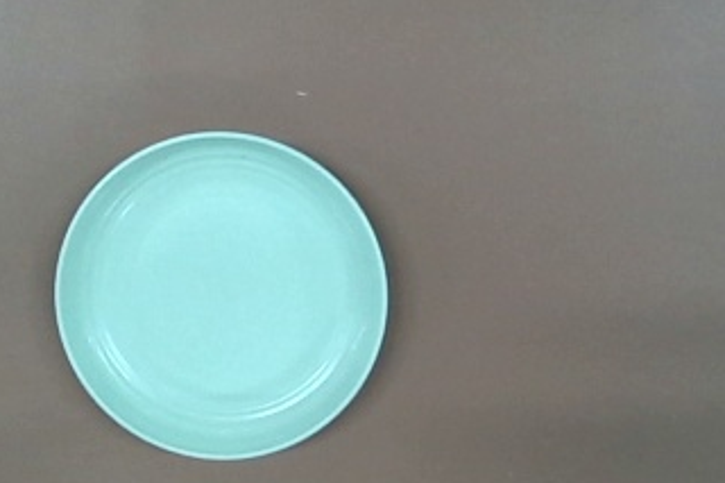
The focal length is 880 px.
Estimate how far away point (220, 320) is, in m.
0.544
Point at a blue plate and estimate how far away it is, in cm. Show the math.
Pixel: (218, 268)
Edges: (55, 295), (386, 295)
Span in pixels = 386 - 55 = 331 px
Actual span ≈ 19.8 cm
Depth = focal length × actual span / span in pixels = 880 × 19.8 / 331 = 52.6 cm
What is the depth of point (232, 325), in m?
0.544
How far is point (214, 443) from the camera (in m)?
0.543
